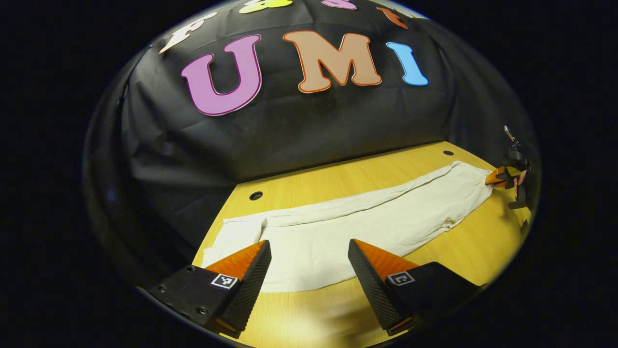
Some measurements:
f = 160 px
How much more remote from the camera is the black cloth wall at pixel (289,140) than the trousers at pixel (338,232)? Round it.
~22 cm
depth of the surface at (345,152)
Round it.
~58 cm
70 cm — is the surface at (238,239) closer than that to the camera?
yes
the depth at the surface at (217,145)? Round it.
~47 cm
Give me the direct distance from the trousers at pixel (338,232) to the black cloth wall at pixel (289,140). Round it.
~37 cm
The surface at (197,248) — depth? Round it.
~55 cm
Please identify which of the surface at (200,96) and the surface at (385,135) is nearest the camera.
the surface at (200,96)
